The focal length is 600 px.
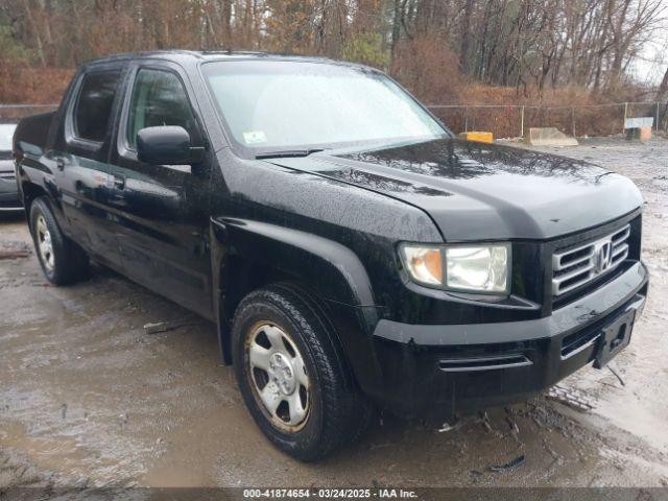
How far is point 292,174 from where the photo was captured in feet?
9.02

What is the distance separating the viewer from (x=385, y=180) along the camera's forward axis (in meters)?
2.61

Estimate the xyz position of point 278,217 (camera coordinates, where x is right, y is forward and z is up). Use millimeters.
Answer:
(-249, 2689, 147)

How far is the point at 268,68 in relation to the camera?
3.65 metres

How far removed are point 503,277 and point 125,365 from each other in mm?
2603

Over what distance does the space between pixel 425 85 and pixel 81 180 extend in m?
20.9

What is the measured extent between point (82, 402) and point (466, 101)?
73.9 feet

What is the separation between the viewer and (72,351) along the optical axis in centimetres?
409

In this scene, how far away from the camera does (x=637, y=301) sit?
2.93 meters

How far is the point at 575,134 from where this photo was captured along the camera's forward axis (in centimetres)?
2495

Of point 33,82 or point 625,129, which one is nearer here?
point 33,82

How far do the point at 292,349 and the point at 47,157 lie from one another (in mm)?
3258

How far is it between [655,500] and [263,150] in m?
2.40

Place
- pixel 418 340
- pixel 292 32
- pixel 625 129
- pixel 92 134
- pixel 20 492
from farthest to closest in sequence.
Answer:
pixel 625 129, pixel 292 32, pixel 92 134, pixel 20 492, pixel 418 340

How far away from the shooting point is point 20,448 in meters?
2.98

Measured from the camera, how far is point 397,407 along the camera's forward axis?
240cm

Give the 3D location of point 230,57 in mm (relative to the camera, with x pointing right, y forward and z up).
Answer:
(-622, 3615, 1154)

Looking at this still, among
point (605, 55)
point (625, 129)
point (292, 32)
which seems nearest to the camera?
point (292, 32)

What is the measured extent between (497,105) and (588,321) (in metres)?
22.3

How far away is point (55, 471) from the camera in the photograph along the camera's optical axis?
9.19ft

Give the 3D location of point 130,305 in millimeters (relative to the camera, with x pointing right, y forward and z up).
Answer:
(-1664, 4945, -449)

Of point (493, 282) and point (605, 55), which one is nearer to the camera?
point (493, 282)
